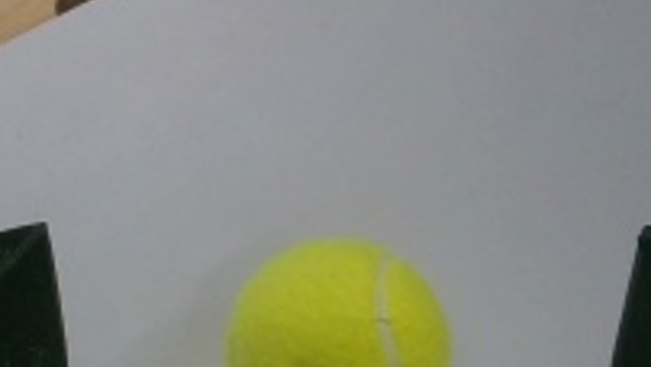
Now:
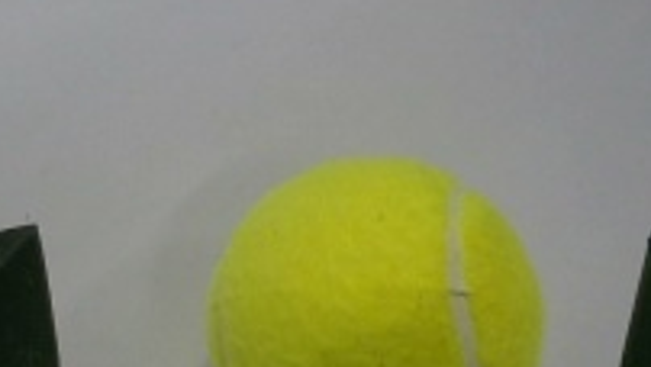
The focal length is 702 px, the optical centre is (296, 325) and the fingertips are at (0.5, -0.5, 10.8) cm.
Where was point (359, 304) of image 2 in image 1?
[319, 328]
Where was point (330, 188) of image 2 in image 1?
[301, 259]
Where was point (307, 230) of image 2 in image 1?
[287, 285]
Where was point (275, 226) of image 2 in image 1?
[267, 285]
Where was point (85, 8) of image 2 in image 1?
[130, 139]
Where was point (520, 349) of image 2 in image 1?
[428, 357]
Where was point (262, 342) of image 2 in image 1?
[260, 357]
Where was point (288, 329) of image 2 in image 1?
[276, 347]
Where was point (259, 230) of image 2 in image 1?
[257, 287]
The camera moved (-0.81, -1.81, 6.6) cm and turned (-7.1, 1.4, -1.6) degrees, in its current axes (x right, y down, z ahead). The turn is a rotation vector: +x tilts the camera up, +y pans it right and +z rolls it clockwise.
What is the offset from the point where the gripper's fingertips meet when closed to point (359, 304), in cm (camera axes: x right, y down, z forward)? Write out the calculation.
Same point in image 1: (319, 328)
Lens distortion: small
Without the rotation = (319, 328) rotated by (7.1, -1.4, 1.6) degrees = (303, 241)
Shift in y = 241 - 304 = -63 px
Pixels from centre = 241 - 325 = -84 px
Depth = (focal length * move down - pixels from centre * move ahead) / shift = (702 * (-1.81) - (-84) * 6.6) / (-63) = (-1270.62 - (-554.4)) / (-63) = -716.22 / (-63) = 11.4 cm
Right of the camera = (x - centre x) * depth / focal length = (359 - 296) * 11.4 / 702 = 1.0 cm
Down from the camera = (y - centre y) * depth / focal length = (304 - 325) * 11.4 / 702 = -0.3 cm
Offset = (right, down, depth) - fingertips = (1.0, -0.3, 11.4) - (0.5, -0.5, 10.8) = (0.5, 0.2, 0.6) cm
Between the fingers? maybe
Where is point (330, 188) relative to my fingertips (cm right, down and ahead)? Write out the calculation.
Same point in image 1: (301, 259)
Lens distortion: small
Without the rotation = (301, 259) rotated by (7.1, -1.4, 1.6) degrees = (287, 170)
Shift in x = 287 - 330 = -43 px
Pixels from centre = 287 - 296 = -9 px
Depth = (focal length * move right - pixels from centre * move ahead) / shift = (702 * (-0.81) - (-9) * 6.6) / (-43) = (-568.62 - (-59.4)) / (-43) = -509.22 / (-43) = 11.8 cm
Right of the camera = (x - centre x) * depth / focal length = (330 - 296) * 11.8 / 702 = 0.6 cm
Down from the camera = (y - centre y) * depth / focal length = (188 - 325) * 11.8 / 702 = -2.3 cm
Offset = (right, down, depth) - fingertips = (0.6, -2.3, 11.8) - (0.5, -0.5, 10.8) = (0.1, -1.8, 1.0) cm
Between the fingers? no
